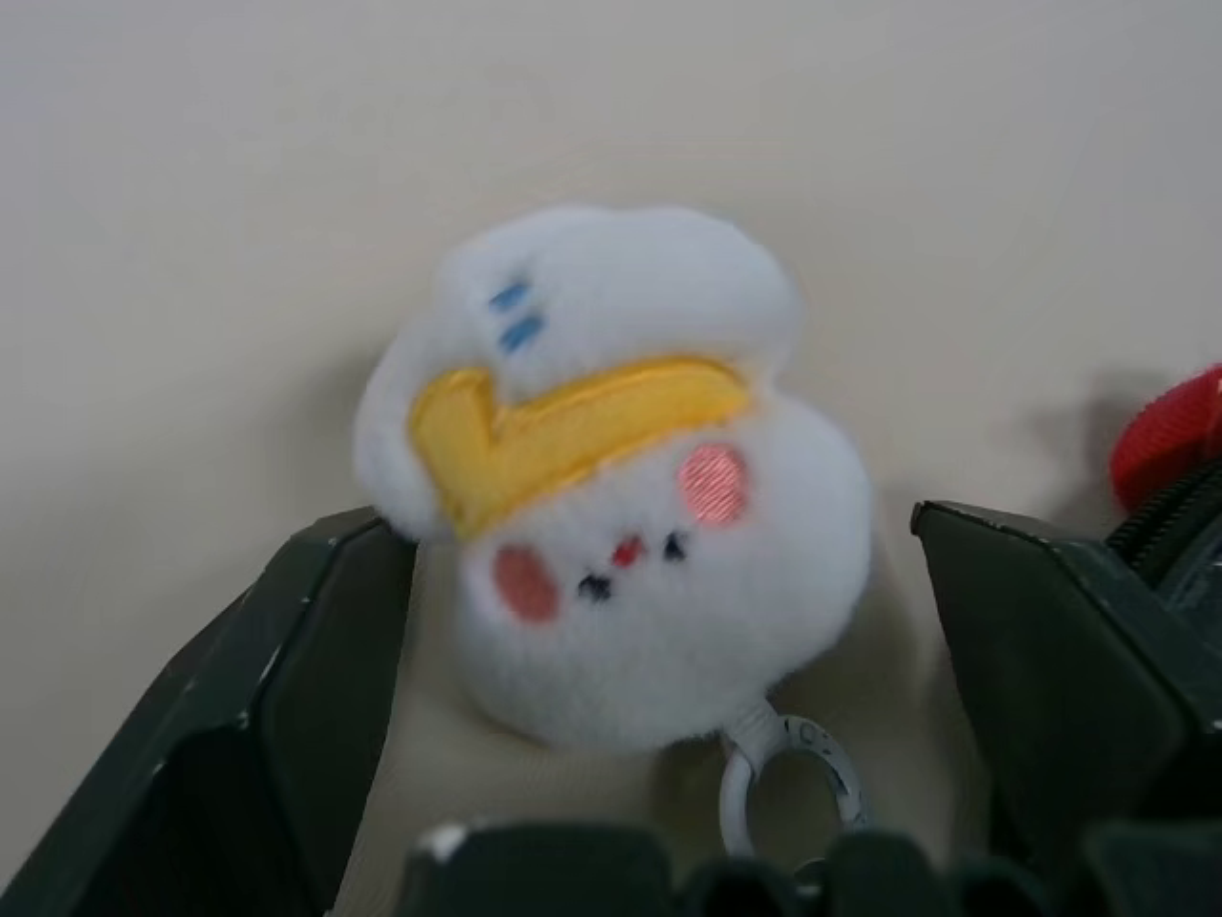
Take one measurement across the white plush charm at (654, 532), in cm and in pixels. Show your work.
Real size ≈ 7.0 cm
Edges: (494, 227), (747, 709)
Size in the image = √((747 − 494)² + (709 − 227)²) = 544 px
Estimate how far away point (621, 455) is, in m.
0.09
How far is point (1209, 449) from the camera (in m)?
0.10
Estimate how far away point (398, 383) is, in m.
0.09
